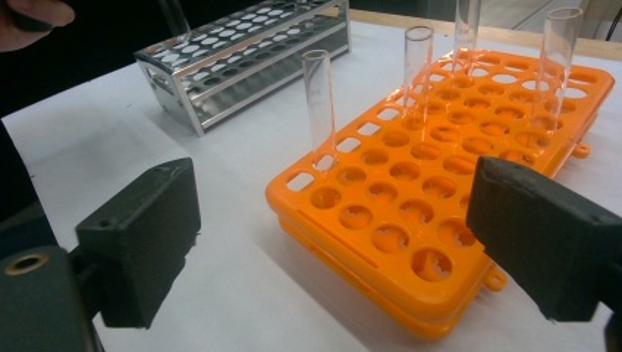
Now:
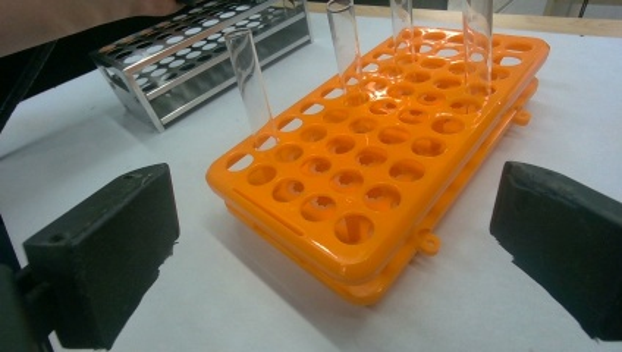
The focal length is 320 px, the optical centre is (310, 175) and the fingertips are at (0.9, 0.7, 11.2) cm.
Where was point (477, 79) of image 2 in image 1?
[542, 110]
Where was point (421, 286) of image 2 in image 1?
[485, 322]
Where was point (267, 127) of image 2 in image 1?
[326, 145]
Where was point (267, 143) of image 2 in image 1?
[324, 161]
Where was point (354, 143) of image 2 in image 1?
[419, 170]
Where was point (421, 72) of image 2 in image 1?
[480, 98]
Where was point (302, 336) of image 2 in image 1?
out of view
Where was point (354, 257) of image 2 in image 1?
[435, 296]
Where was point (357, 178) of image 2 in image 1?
[425, 208]
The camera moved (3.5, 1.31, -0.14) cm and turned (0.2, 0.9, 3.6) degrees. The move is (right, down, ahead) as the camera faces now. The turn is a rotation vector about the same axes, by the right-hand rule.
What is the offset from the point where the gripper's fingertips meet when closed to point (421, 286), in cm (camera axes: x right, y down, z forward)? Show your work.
In image 1: (485, 322)
Lens distortion: small
Corrected for the turn = (485, 322) rotated by (-0.2, -0.9, -3.6) degrees = (488, 311)
Disparity in x = 488 - 421 = 67 px
Pixels from centre = 488 - 310 = 178 px
Depth = (focal length * move right - pixels from centre * move ahead) / disparity = (320 * 3.5 - 178 * (-0.14)) / 67 = (1120 - (-24.92)) / 67 = 1144.92 / 67 = 17.1 cm
Right of the camera = (x - centre x) * depth / focal length = (421 - 310) * 17.1 / 320 = 5.9 cm
Down from the camera = (y - centre y) * depth / focal length = (286 - 175) * 17.1 / 320 = 5.9 cm
Offset = (right, down, depth) - fingertips = (5.9, 5.9, 17.1) - (0.9, 0.7, 11.2) = (5.0, 5.2, 5.9) cm
Would closing now pinch that exact spot? no
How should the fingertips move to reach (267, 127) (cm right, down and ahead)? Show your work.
In image 1: (326, 145)
Lens distortion: small
Corrected for the turn = (326, 145) rotated by (-0.2, -0.9, -3.6) degrees = (319, 145)
Disparity in x = 319 - 267 = 52 px
Pixels from centre = 319 - 310 = 9 px
Depth = (focal length * move right - pixels from centre * move ahead) / disparity = (320 * 3.5 - 9 * (-0.14)) / 52 = (1120 - (-1.26)) / 52 = 1121.26 / 52 = 21.6 cm
Right of the camera = (x - centre x) * depth / focal length = (267 - 310) * 21.6 / 320 = -2.9 cm
Down from the camera = (y - centre y) * depth / focal length = (127 - 175) * 21.6 / 320 = -3.2 cm
Offset = (right, down, depth) - fingertips = (-2.9, -3.2, 21.6) - (0.9, 0.7, 11.2) = (-3.8, -3.9, 10.4) cm
Would closing now pinch that exact spot? no
